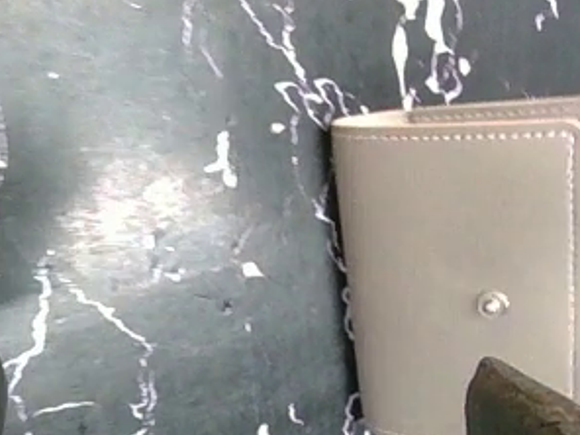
The spot at (332, 357) or the spot at (2, 167): which one is farther away from the camera? Answer: The spot at (332, 357) lies farther out.
The spot at (302, 61) or the spot at (8, 269): which one is farther away from the camera? Answer: The spot at (302, 61) lies farther out.
The spot at (132, 388) — depth? Answer: Somewhere near 24.3 cm.
Find the depth of the spot at (457, 279). Answer: About 24.9 cm from the camera.
Estimate the camera's range to the spot at (281, 30). Answer: It's about 24.7 cm away.
